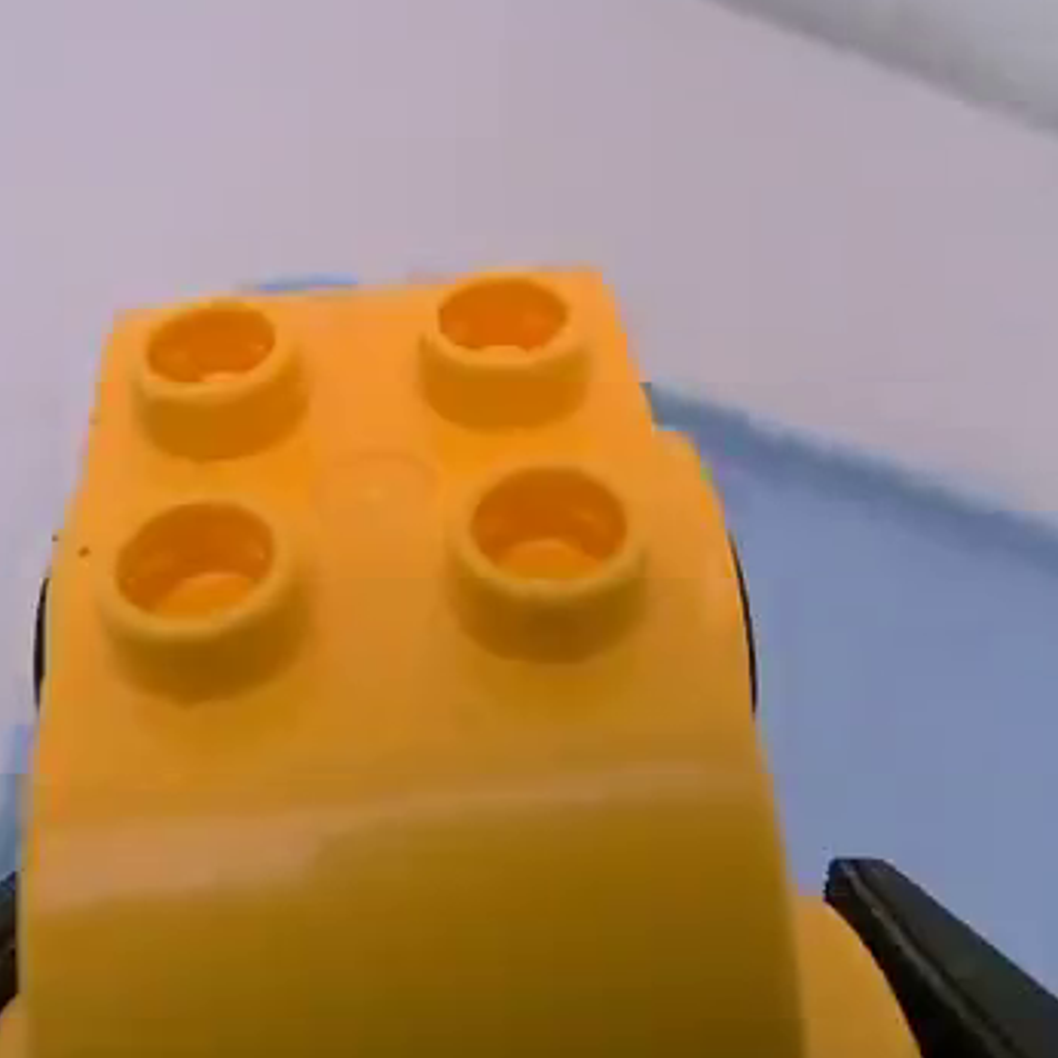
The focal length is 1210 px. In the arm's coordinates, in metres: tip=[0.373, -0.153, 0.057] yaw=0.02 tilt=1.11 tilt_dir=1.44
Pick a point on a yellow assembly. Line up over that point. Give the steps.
Yellow assembly: pixel (417, 921)
Where the gripper would land: (467, 934)
Error right in the picture: about -0.014 m
Error up in the picture: about -0.012 m
Picture right, in the arm's axes = (cos(yaw), sin(yaw)) = (cos(0.02), sin(0.02)) = (1.000, 0.020)
Picture up, in the arm's axes = (-sin(yaw), cos(yaw)) = (-0.020, 1.000)
Move = error right * picture right + error up * picture up = -0.014 * (1.000, 0.020) + (-0.012) * (-0.020, 1.000) = (-0.014, -0.012) m
New position = tip + move = (0.373, -0.153) + (-0.014, -0.012) = (0.359, -0.165) m
Length of the move = sqrt((-0.014)^2 + (-0.012)^2) = 0.018 m
Lined up to begin with (within 0.02 m)? 0.018 < 0.02, so yes
